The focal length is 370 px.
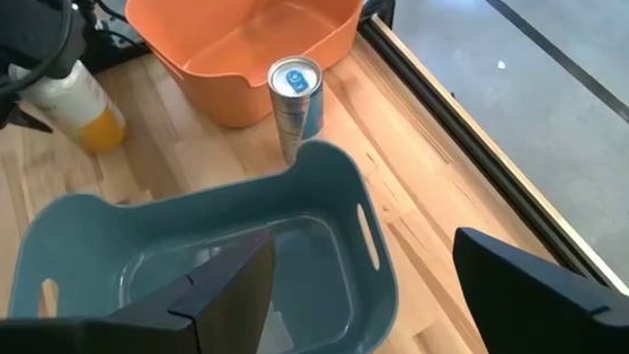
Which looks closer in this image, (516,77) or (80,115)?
(80,115)

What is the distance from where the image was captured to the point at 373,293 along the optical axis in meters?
0.34

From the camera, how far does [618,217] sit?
1.28 meters

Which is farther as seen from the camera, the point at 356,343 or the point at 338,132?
the point at 338,132

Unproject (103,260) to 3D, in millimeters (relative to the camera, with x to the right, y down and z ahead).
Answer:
(-209, 83, 371)

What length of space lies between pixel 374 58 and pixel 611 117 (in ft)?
5.03

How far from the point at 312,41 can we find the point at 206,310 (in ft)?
1.79

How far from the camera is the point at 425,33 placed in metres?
1.78

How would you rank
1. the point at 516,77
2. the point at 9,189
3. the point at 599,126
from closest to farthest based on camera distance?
the point at 9,189
the point at 599,126
the point at 516,77

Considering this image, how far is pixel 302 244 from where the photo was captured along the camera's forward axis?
16.03 inches

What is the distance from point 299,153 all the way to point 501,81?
1590 mm

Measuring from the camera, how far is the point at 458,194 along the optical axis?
0.43 metres

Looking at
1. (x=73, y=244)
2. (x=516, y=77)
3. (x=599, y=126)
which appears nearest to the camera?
(x=73, y=244)

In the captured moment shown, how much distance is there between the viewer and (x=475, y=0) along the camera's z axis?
189.8cm

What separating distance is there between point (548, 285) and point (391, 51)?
0.52m

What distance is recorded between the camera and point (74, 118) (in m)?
0.41

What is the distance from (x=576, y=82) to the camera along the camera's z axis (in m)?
1.60

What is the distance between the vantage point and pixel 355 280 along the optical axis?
0.38 metres

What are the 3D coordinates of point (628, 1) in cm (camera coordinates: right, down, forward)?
(168.7, -94.4, 186.2)

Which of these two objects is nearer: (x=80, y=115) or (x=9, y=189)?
(x=80, y=115)

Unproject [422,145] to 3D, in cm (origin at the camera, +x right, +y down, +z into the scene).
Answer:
(14.0, -4.0, 46.8)

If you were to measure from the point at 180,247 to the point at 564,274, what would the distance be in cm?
39.8

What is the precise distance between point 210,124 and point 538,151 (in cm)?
140.6
